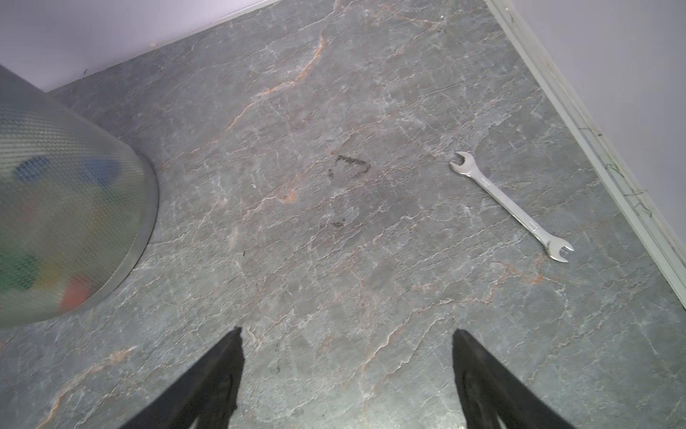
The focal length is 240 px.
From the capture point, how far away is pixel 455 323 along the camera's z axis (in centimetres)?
22.0

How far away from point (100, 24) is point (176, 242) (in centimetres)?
36.0

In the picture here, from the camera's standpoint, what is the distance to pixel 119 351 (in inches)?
10.18

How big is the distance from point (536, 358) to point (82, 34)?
0.70 m

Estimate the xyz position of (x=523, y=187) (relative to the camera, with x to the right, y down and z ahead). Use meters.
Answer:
(0.179, -0.018, 0.245)

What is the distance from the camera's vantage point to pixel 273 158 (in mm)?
297

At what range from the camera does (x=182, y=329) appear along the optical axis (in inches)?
10.03

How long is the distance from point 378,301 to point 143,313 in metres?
0.26

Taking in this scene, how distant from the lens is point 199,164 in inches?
12.23

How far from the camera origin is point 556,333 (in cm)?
20.7

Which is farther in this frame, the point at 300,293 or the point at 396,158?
the point at 396,158

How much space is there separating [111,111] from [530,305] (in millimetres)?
581

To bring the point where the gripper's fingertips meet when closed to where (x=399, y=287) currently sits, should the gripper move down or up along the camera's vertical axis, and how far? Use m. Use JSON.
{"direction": "down", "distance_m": 0.023}

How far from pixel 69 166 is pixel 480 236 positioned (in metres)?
0.39

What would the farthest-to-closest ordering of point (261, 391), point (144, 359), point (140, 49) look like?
1. point (140, 49)
2. point (144, 359)
3. point (261, 391)

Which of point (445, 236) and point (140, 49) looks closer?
point (445, 236)

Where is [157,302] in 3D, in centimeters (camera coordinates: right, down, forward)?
(-21.0, 10.0, 26.7)

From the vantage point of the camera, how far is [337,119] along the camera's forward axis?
300 mm

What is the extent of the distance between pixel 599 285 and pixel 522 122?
163 millimetres

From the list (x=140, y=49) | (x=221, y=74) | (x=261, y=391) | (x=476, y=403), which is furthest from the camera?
(x=140, y=49)

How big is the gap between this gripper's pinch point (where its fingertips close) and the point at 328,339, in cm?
15.4

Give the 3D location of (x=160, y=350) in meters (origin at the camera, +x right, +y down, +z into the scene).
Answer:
(-0.195, 0.141, 0.252)

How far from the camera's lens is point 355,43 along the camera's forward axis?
33.0 cm

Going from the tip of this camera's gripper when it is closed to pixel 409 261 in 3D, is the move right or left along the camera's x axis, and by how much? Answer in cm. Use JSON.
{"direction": "right", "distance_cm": 6.4}

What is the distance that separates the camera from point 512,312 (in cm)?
21.6

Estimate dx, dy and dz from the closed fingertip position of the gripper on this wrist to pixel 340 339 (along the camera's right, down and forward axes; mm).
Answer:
(-5, 68, 136)

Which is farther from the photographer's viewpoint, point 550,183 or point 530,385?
point 550,183
